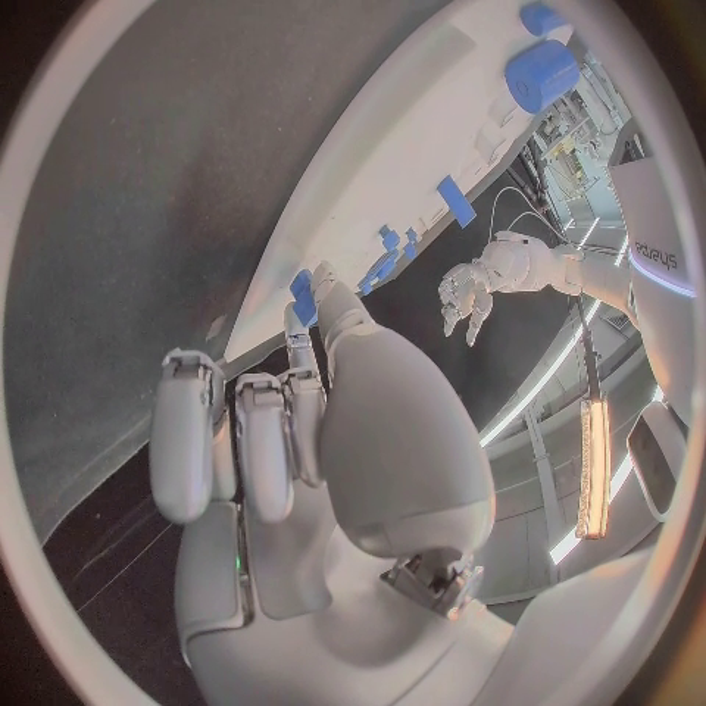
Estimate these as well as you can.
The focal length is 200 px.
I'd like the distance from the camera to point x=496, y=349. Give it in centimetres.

105.8 centimetres

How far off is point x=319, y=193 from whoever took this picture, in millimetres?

72 millimetres

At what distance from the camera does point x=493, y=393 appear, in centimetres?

111.7 centimetres

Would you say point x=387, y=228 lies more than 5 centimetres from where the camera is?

yes

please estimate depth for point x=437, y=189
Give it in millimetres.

136 millimetres

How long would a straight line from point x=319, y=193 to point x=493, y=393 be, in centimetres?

147.8 centimetres

